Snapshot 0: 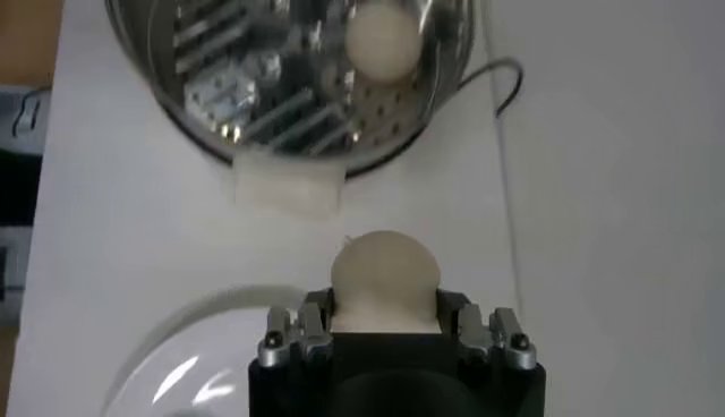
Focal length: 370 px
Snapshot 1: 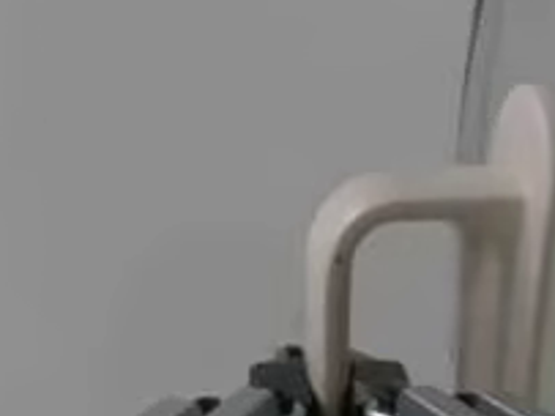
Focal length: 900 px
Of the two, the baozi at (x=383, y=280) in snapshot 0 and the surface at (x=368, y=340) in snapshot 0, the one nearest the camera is the surface at (x=368, y=340) in snapshot 0.
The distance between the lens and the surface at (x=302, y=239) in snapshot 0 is forty-eight centimetres.
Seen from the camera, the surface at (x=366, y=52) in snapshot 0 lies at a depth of thirty-five centimetres.
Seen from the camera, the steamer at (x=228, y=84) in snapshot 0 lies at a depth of thirty-six centimetres.
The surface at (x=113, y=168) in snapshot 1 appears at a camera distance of fifty centimetres.
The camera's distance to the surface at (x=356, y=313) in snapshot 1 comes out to fifty-one centimetres.
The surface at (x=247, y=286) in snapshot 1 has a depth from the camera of fifty-one centimetres.
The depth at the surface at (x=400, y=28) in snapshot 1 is forty-eight centimetres.
